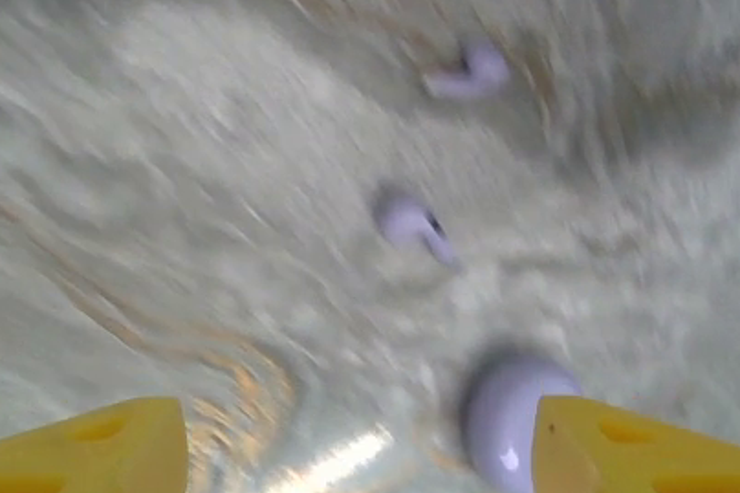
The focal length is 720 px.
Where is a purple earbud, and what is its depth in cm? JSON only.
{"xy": [482, 74], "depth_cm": 25.6}
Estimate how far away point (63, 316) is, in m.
0.194
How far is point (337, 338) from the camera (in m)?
0.234
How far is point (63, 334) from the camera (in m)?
0.194
